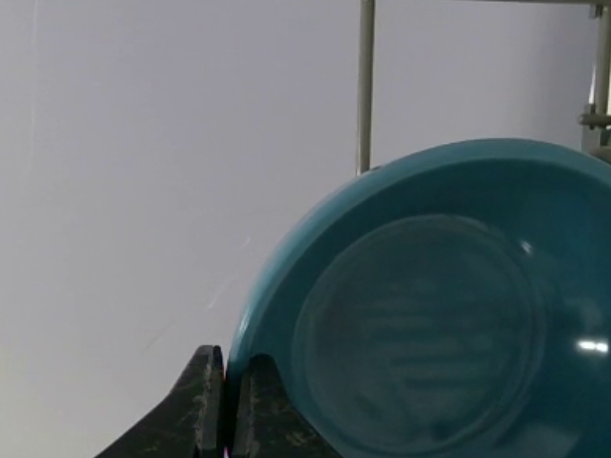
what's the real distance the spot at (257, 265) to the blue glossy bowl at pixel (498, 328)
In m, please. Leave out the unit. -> 0.229
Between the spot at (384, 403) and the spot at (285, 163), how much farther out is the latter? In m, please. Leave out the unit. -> 0.201
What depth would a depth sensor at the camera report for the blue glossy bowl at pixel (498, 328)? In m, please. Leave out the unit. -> 0.177
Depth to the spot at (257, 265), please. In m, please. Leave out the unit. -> 0.389
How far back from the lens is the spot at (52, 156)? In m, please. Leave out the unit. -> 0.354
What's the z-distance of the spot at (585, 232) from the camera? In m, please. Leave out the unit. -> 0.156
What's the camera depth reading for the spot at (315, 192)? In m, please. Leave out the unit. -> 0.381
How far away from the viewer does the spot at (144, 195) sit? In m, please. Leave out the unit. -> 0.368
